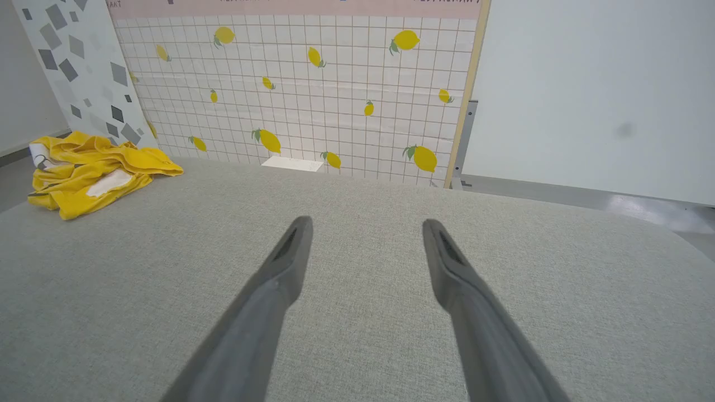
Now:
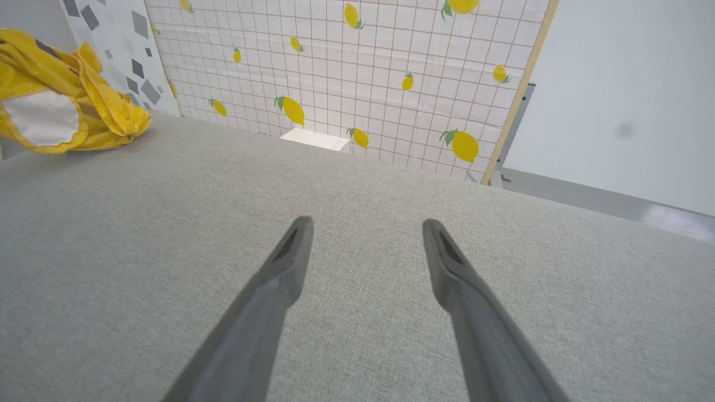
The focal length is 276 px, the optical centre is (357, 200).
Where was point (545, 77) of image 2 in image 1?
[488, 94]
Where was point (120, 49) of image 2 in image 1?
[99, 97]
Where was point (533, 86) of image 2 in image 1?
[476, 102]
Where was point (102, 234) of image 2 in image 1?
[132, 248]
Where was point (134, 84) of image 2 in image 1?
[114, 128]
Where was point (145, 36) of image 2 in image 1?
[124, 84]
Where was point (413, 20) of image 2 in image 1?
[367, 58]
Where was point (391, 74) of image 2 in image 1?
[354, 103]
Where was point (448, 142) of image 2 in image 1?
[410, 156]
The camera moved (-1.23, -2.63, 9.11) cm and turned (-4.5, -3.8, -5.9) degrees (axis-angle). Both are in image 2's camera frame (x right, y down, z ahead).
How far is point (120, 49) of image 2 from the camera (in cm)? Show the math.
In image 1: (99, 97)
Lens distortion: too large to triangulate
Estimated depth ~ 107.3 cm
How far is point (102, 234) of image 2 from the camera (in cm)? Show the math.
In image 1: (132, 248)
Lens distortion: too large to triangulate
Estimated depth ~ 24.4 cm
